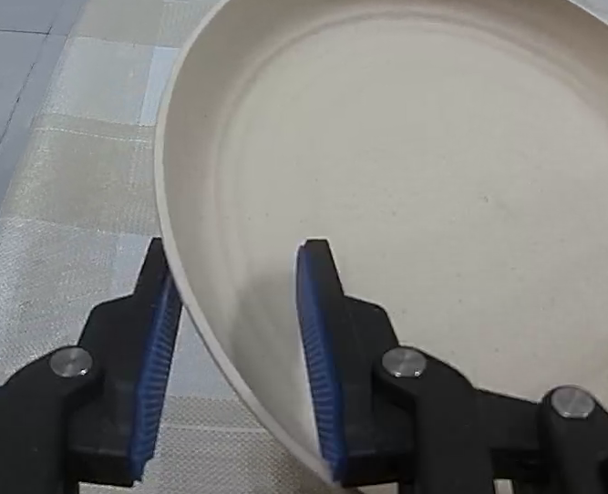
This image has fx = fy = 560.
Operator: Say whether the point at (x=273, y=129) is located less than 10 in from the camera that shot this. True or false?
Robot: true
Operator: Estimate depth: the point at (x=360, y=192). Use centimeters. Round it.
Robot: Somewhere near 18 cm.
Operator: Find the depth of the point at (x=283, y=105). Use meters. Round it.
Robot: About 0.18 m from the camera.
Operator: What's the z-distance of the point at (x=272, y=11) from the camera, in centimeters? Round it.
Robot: 19 cm, roughly.
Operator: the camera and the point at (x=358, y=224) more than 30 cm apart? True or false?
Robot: false
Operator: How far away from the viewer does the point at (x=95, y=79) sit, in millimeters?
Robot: Roughly 367 mm.
